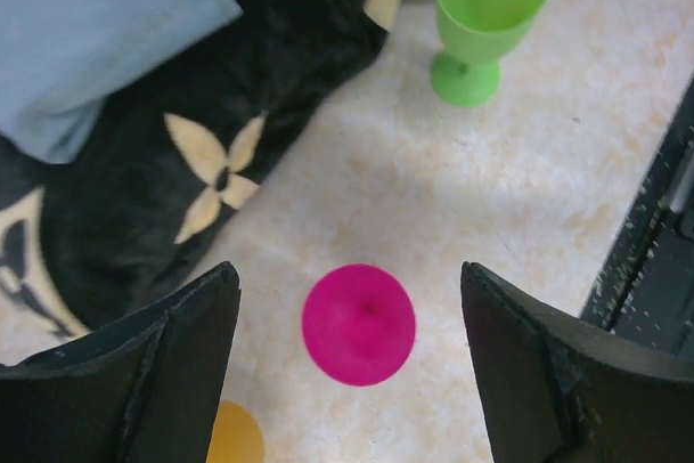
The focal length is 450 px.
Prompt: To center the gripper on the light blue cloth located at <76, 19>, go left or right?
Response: left

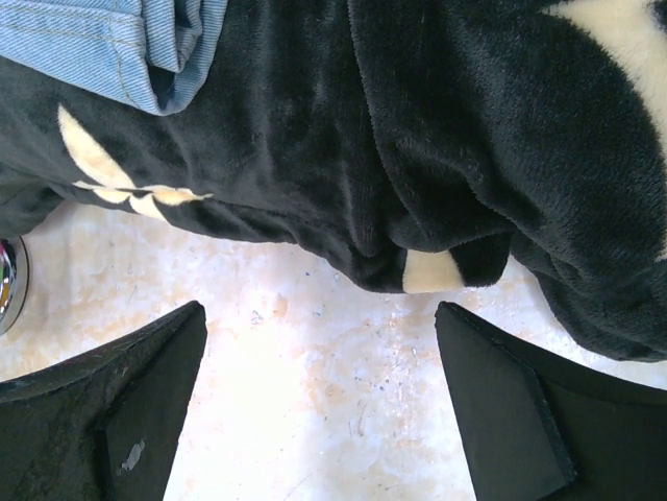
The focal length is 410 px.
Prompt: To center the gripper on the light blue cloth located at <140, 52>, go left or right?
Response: left

